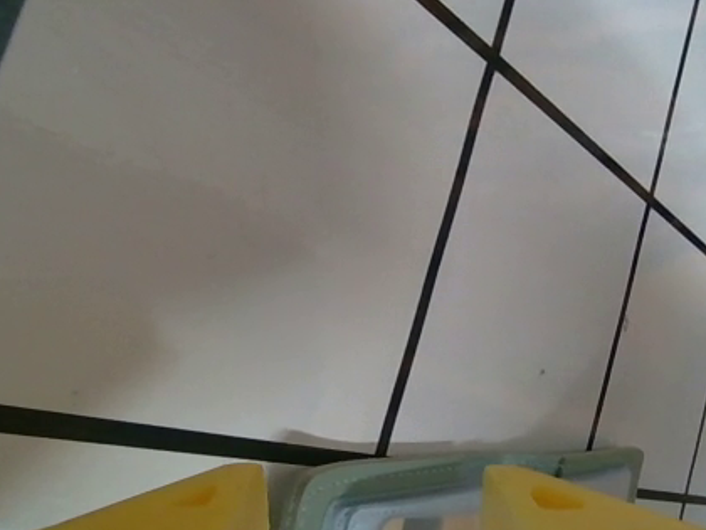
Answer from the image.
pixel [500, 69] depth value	6.4 inches
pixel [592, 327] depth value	8.2 inches
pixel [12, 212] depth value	3.7 inches
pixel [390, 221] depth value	5.7 inches
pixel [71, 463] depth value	4.1 inches
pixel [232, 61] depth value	4.5 inches
